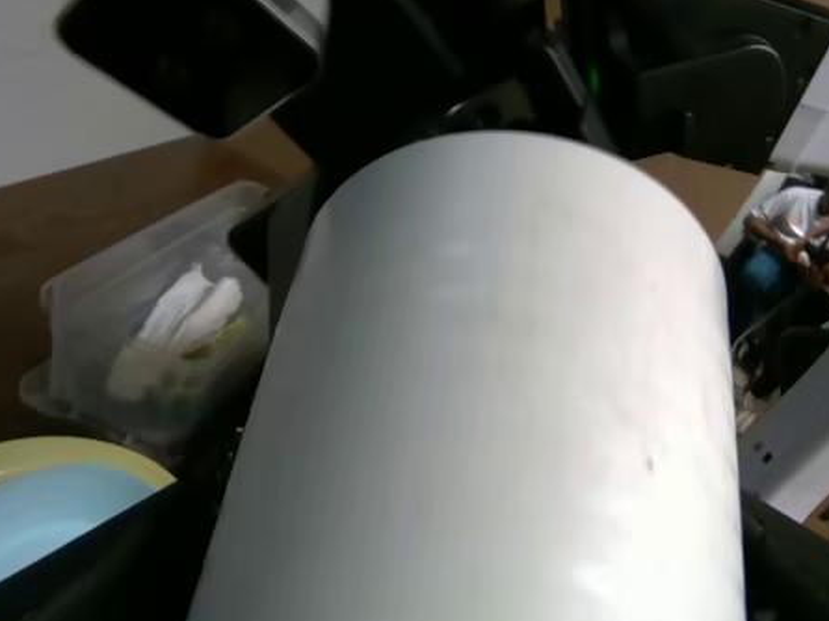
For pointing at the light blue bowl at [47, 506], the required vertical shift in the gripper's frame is down.
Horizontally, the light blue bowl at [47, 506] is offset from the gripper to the left.
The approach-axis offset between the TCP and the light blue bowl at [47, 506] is 21 cm.
